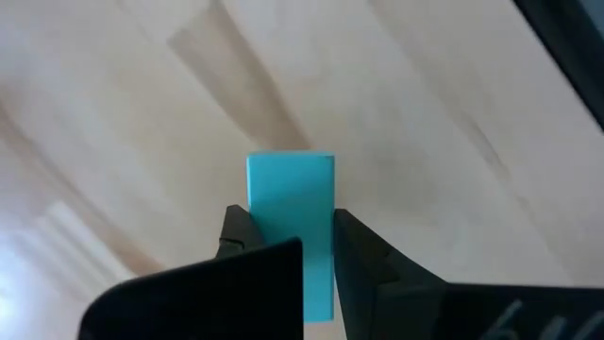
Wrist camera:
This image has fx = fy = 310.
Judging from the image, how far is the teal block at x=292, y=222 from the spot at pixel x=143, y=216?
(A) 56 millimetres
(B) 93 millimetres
B
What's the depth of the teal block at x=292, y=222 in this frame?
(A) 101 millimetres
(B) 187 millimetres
A
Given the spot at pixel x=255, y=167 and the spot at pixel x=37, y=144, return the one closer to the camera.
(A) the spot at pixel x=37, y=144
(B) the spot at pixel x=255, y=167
B
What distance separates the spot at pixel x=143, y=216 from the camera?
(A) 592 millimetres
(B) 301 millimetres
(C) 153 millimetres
C
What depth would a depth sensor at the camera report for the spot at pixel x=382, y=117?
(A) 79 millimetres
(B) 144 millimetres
B
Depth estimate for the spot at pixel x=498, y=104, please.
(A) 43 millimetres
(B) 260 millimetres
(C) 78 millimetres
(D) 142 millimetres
D
